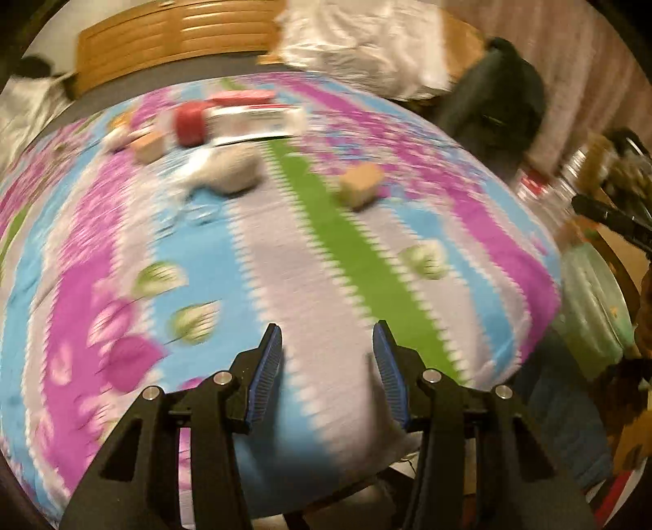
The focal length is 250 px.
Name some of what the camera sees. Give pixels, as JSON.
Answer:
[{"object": "green bin", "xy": [590, 309]}]

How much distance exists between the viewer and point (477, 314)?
173 mm

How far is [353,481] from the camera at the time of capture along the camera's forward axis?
0.094m

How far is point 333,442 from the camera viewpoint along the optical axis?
10.6 cm

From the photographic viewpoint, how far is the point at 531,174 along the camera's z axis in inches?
39.38

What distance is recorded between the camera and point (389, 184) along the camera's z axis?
268 mm

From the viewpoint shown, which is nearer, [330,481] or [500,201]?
[330,481]

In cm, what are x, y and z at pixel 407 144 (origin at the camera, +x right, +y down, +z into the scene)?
(12.7, -20.3, 35.8)

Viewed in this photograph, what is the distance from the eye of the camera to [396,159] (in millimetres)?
314

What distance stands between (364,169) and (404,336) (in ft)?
0.509

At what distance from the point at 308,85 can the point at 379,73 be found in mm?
667

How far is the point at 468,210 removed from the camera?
268 millimetres

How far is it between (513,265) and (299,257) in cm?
23.1

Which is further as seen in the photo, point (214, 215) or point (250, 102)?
point (250, 102)

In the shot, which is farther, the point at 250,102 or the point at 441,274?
the point at 250,102

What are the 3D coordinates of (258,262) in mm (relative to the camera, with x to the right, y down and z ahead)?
(-50, -5, 172)

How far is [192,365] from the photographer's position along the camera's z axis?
0.114 m

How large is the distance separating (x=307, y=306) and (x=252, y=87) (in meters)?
0.659
